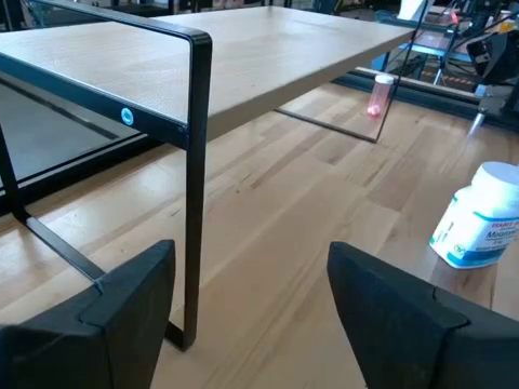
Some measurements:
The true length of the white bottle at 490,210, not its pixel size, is 3.6 inches.
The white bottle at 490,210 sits 10.1 inches from the camera.
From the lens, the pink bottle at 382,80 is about 22.1 inches away.
